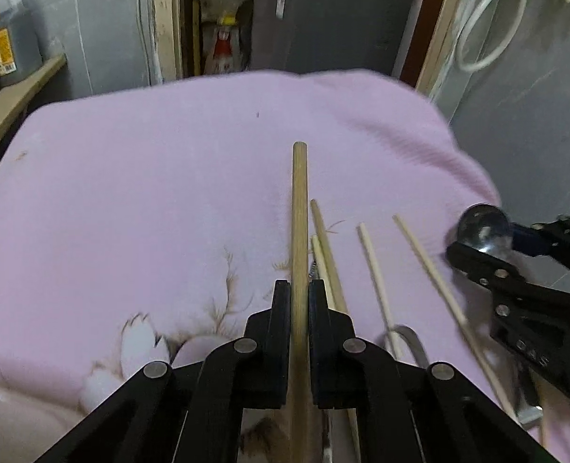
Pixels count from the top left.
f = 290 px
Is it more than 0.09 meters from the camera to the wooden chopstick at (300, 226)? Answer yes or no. Yes.
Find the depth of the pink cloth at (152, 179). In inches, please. Approximately 7.0 inches.
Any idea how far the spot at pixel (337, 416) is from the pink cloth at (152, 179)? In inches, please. Around 6.9 inches, point to point.
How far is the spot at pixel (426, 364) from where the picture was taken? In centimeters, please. Approximately 12.3 centimeters.
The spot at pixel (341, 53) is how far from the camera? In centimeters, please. The depth is 92.1 centimeters.
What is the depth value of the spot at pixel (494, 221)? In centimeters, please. It's 15.0 centimeters away.
